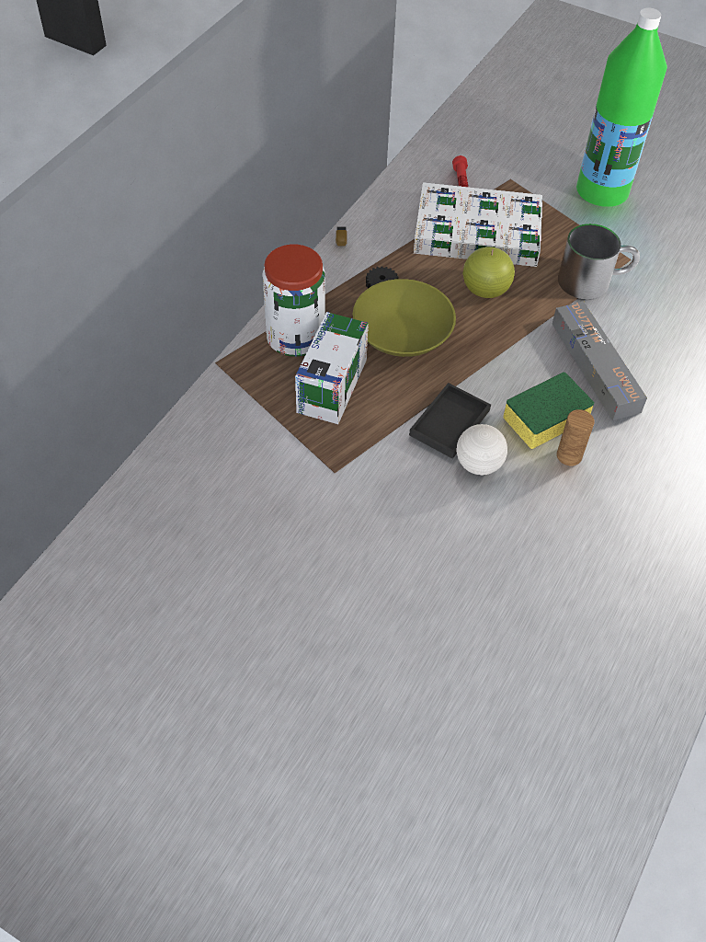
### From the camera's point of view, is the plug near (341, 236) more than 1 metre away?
yes

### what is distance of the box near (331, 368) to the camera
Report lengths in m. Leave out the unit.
1.37

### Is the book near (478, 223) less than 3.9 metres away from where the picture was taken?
yes

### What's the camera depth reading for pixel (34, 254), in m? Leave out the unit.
1.55

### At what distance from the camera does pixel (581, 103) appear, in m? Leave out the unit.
1.86

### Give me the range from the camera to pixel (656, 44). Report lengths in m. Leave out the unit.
1.49

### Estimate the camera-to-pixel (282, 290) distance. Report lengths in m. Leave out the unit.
1.38

